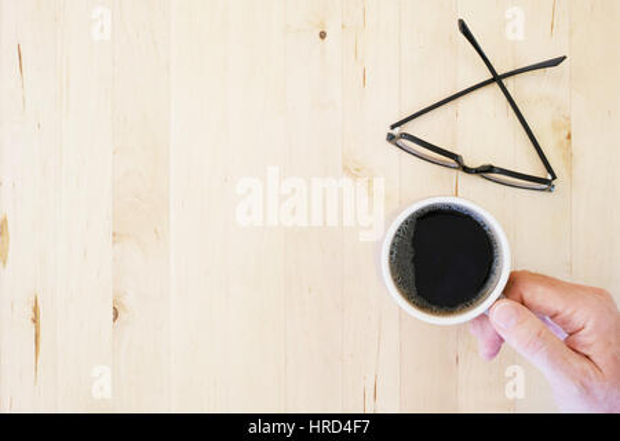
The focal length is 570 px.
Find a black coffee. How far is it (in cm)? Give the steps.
Location: (444, 259)
Edge pixels: (430, 206), (458, 312)
Apparent span = √((458 - 430)² + (312 - 206)²) = 110 px
Actual span ≈ 7.8 cm
Depth = focal length × actual span / apparent span = 570 × 7.8 / 110 = 40.4 cm
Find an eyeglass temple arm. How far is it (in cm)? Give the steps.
Location: (480, 86)
Edge pixels: (390, 126), (564, 55)
Apparent span = √((564 - 390)² + (126 - 55)²) = 188 px
Actual span ≈ 14.8 cm
Depth = focal length × actual span / apparent span = 570 × 14.8 / 188 = 44.9 cm
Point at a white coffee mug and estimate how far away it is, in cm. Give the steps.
Location: (492, 287)
Edge pixels: (382, 269), (509, 255)
Apparent span = √((509 - 382)² + (269 - 255)²) = 128 px
Actual span ≈ 8.5 cm
Depth = focal length × actual span / apparent span = 570 × 8.5 / 128 = 37.9 cm
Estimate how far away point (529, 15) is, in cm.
46.0
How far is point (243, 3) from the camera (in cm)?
46.2
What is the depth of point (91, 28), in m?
0.46
